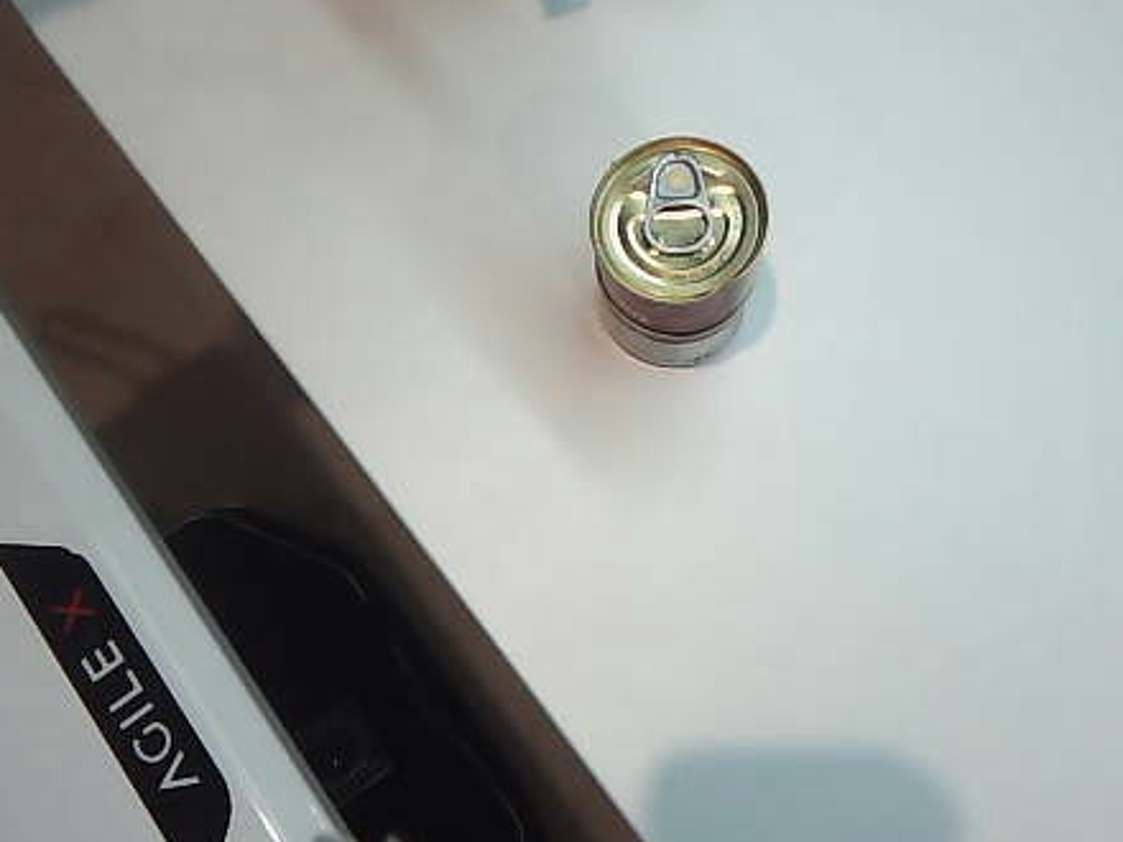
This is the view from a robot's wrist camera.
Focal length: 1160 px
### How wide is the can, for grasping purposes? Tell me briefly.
The can is roughly 5.1 centimetres across.

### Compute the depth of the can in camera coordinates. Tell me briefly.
The distance between the lens and the can is 35.7 centimetres.

